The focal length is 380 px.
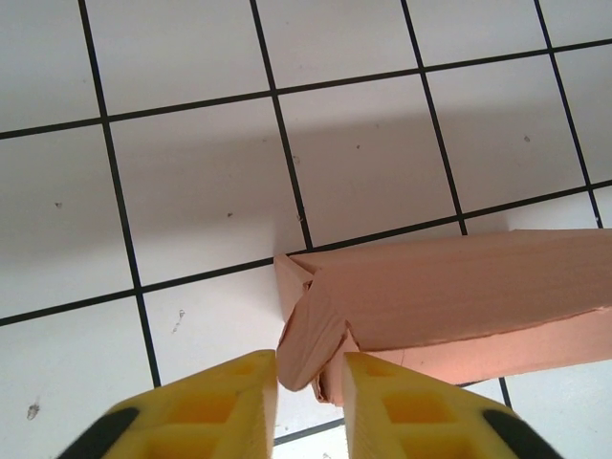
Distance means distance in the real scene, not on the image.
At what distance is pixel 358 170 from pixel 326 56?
76mm

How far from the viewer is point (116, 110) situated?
0.218 meters

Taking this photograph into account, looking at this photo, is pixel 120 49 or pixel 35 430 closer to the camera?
pixel 35 430

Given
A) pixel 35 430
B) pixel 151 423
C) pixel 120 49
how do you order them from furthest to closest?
pixel 120 49, pixel 35 430, pixel 151 423

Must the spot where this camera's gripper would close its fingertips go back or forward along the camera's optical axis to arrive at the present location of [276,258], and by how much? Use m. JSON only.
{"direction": "forward", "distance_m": 0.120}

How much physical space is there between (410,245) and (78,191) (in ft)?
0.634

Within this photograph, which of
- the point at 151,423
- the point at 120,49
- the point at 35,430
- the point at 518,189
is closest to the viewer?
the point at 151,423

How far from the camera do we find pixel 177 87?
22.4 centimetres

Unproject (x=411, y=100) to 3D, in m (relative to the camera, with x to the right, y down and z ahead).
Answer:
(0.070, -0.085, 0.245)

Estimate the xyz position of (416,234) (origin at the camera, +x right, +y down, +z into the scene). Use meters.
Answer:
(0.070, 0.002, 0.236)

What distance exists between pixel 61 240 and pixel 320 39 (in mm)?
195

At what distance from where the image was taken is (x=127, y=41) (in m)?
0.222

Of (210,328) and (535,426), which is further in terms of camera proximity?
(535,426)

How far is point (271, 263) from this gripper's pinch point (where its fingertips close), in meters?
0.130

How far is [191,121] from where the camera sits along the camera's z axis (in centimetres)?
22.3

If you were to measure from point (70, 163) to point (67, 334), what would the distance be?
0.310 ft

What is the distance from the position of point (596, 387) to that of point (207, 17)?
34.1 centimetres

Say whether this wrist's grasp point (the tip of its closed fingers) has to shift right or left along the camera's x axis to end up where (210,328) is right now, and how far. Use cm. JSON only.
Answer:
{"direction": "left", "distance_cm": 5.4}

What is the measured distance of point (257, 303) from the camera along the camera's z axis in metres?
0.218

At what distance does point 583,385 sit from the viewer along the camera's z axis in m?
0.242

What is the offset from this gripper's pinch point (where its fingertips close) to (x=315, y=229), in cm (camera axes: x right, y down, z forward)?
(0.5, -3.6, 13.4)

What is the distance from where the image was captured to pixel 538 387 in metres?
0.238

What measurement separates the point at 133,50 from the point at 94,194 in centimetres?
8.9

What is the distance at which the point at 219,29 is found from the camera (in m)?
0.231

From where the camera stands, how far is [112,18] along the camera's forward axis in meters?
0.223

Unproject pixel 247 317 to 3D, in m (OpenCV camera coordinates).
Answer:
(-0.033, 0.049, 0.217)
